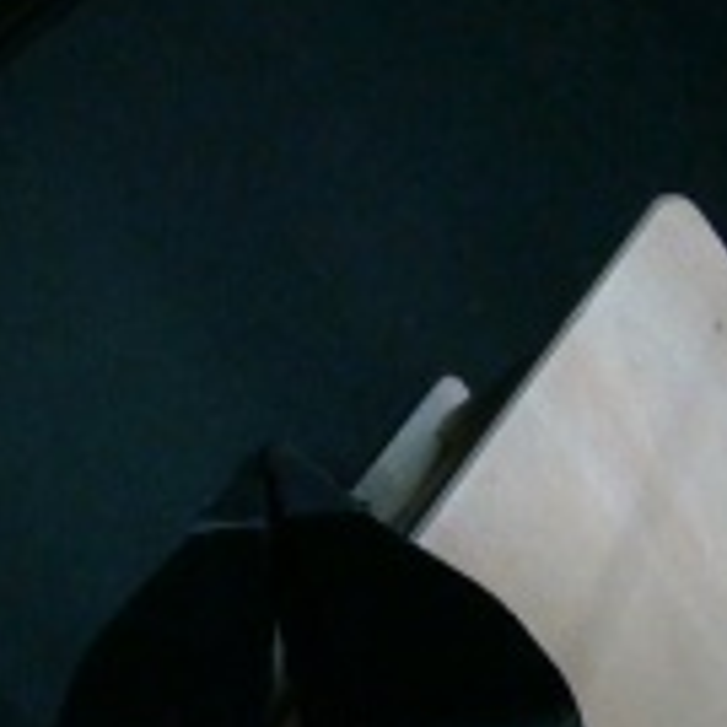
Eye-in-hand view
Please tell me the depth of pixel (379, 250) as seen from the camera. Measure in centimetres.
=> 28.6 cm
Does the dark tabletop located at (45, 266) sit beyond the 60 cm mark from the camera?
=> no
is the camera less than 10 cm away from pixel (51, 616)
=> no
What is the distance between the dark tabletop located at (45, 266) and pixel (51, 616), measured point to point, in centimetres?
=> 7.6 cm
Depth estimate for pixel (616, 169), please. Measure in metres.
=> 0.336 m
